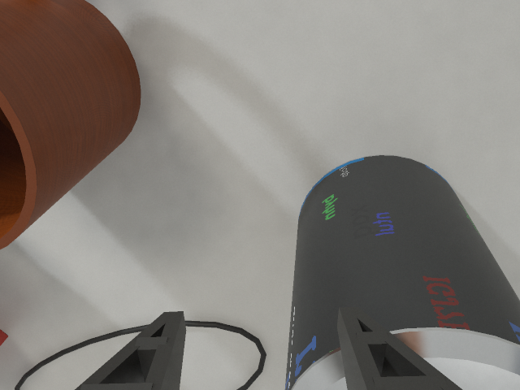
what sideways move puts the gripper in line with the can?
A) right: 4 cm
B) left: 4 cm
A
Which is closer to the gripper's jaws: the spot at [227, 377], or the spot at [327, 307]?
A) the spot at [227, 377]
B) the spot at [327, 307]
B
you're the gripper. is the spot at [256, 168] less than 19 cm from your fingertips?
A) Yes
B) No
A
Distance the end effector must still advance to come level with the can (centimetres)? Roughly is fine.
2 cm
